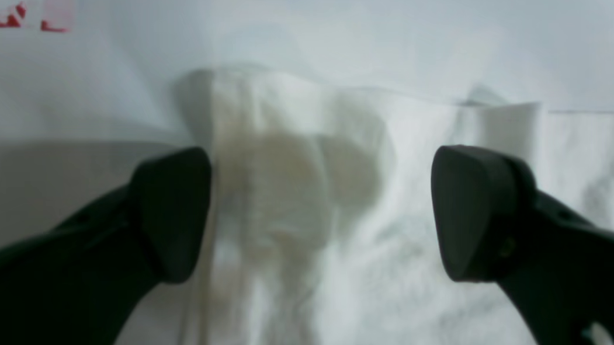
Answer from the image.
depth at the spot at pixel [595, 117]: 0.167 m
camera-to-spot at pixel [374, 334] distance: 0.138 m
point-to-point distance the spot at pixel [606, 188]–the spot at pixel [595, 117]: 0.041 m
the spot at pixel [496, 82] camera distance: 0.156 m
